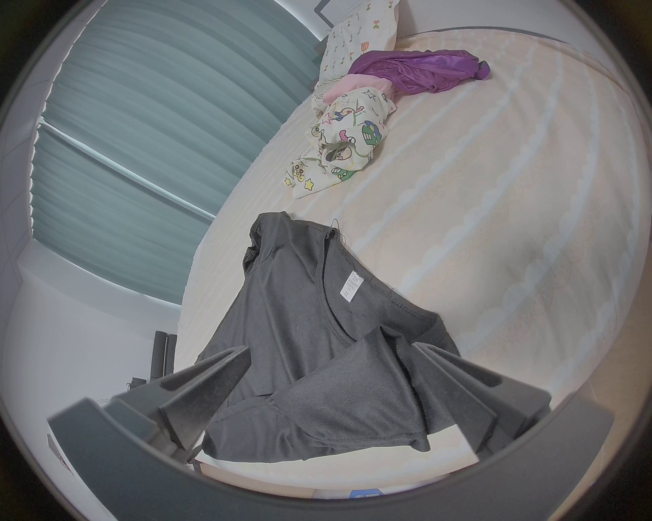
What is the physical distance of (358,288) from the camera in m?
0.191

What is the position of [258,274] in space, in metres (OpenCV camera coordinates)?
(-0.135, 0.028, 0.343)

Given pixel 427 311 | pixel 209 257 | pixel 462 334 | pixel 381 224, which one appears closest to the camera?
pixel 462 334

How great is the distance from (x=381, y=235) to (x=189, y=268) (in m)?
2.303

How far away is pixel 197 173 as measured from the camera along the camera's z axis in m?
1.196

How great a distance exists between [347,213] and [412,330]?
17.6 cm

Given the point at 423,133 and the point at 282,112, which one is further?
the point at 282,112

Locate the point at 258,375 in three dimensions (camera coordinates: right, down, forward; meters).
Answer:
(-0.107, 0.182, 0.239)

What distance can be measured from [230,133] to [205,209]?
728 millimetres

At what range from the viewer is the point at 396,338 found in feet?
0.426

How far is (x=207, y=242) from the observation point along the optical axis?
1.035 m

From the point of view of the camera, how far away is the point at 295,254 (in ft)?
0.927

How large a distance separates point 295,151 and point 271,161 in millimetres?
240

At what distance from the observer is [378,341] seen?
0.431 feet

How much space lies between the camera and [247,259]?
387 millimetres

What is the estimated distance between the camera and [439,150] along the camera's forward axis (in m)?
0.182

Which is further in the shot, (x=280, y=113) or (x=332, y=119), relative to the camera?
(x=280, y=113)

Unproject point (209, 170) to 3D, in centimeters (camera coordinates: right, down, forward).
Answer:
(-98.6, -76.7, 122.9)

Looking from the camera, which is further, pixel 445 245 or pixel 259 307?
pixel 259 307

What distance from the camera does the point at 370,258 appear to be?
0.654ft

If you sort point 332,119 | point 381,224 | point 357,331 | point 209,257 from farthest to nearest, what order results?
point 209,257 > point 332,119 > point 381,224 > point 357,331

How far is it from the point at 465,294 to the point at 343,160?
25.1 centimetres

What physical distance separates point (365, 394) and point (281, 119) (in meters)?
1.699
